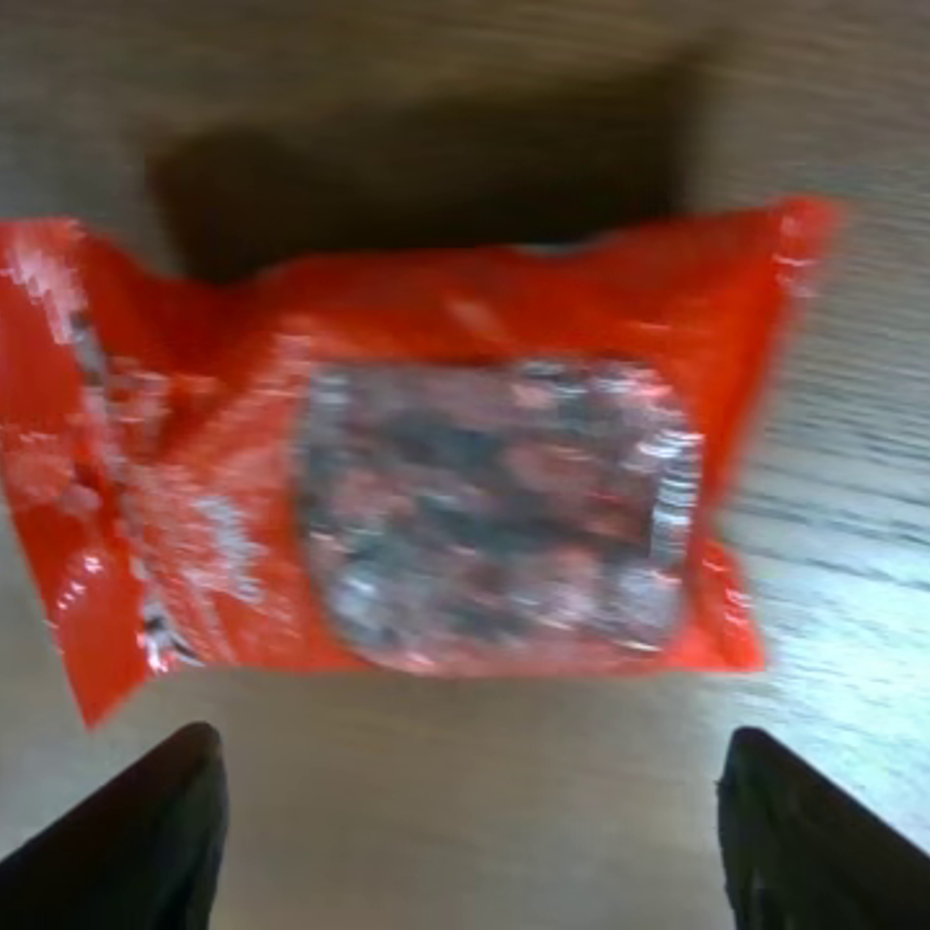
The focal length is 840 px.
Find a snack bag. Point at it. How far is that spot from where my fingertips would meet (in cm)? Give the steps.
Where the fingertips would meet: pixel (466, 770), depth ≈ 9.5 cm
Snack bag: pixel (368, 461), depth ≈ 13.7 cm
Forward = object depth − fingertip depth = 13.7 − 9.5 = 4.2 cm
Right of the fingertips ≈ -1.6 cm
Down from the fingertips ≈ -3.5 cm
Distance = √(forward² + right² + down²) = √(4.2² + (-1.6)² + (-3.5)²) = 5.7 cm
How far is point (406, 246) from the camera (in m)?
0.168
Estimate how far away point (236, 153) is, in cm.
16.3
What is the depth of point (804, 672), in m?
0.204
